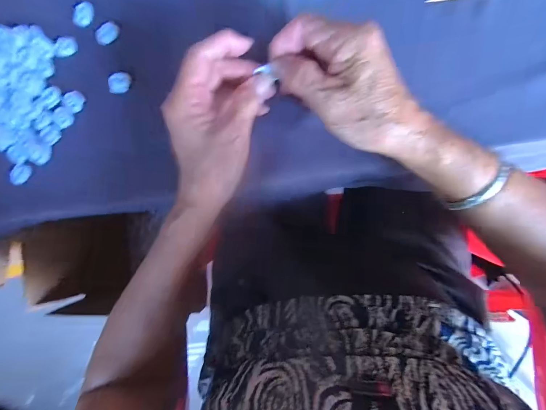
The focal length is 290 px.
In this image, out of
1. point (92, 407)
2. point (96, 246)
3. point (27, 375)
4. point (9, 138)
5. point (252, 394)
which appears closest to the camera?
point (252, 394)

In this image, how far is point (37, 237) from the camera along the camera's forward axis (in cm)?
57.3

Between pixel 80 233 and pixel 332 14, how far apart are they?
0.660 m

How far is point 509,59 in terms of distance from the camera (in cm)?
26.8

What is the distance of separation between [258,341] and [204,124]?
203mm

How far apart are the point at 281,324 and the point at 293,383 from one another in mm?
70

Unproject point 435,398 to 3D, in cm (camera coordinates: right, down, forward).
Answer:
(10.9, 13.0, 19.5)

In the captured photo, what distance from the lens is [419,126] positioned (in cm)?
19.9

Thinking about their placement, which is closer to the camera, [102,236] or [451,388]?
[451,388]

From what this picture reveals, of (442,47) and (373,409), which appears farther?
(442,47)

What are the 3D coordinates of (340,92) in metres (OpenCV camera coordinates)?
(0.046, -0.076, 0.197)

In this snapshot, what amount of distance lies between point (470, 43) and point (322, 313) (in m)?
0.285

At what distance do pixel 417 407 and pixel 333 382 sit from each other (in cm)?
5.5

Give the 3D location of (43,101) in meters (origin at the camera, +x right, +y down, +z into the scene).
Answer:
(-0.259, -0.116, 0.327)

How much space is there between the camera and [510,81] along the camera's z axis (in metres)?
0.273

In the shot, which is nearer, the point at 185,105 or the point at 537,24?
the point at 185,105

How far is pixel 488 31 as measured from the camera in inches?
10.47

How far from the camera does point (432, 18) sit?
27.0cm

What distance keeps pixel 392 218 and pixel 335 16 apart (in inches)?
10.54

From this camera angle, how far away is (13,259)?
776mm

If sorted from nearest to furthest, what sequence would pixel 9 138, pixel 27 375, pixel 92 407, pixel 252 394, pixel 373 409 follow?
pixel 373 409
pixel 252 394
pixel 92 407
pixel 9 138
pixel 27 375

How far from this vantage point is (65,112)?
32.2 cm

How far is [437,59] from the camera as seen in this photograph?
27.6 centimetres
